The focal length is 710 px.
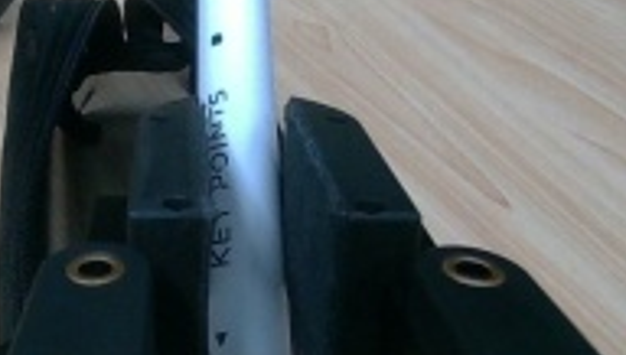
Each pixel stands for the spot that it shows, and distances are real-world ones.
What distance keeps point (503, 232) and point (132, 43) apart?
0.141 m

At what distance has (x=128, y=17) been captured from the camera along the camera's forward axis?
0.719 feet

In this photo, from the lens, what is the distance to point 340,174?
0.084 m

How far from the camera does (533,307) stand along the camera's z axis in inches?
2.84

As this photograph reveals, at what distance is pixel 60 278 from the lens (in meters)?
0.068

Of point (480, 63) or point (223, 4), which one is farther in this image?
point (480, 63)

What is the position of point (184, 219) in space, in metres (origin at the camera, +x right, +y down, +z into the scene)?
(-0.014, 0.005, 0.075)

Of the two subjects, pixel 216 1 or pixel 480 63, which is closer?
pixel 216 1

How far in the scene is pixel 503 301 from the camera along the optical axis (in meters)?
0.073

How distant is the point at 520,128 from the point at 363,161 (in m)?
0.211

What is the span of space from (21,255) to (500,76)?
0.212 m

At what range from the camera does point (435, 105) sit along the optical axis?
11.28 inches

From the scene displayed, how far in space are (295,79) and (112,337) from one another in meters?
0.229

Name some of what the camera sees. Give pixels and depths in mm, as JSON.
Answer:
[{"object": "silver pen", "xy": [239, 66], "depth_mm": 111}]

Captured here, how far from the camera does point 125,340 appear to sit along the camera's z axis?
61 mm

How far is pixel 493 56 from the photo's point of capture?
0.308 m

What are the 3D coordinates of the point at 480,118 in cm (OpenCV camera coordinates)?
(6.2, -2.3, 28.6)

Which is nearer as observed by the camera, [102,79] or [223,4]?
[223,4]
